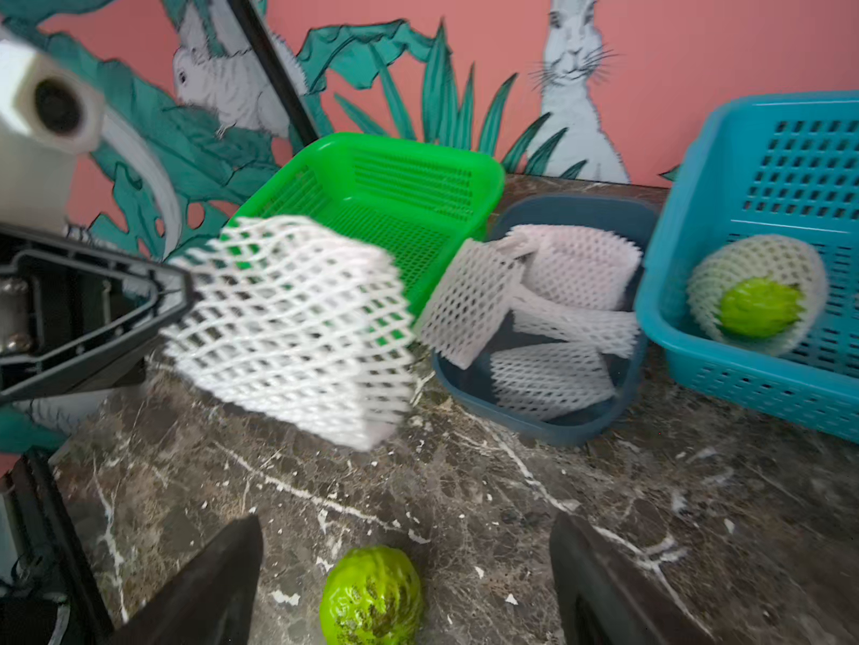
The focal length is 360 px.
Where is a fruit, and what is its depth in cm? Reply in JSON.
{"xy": [370, 610], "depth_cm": 24.2}
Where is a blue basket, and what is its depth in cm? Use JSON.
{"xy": [803, 166], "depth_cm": 31.7}
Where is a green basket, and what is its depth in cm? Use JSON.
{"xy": [406, 195], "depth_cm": 53.9}
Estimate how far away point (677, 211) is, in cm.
28.4
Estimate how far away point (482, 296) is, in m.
0.31
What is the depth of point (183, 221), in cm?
64.1
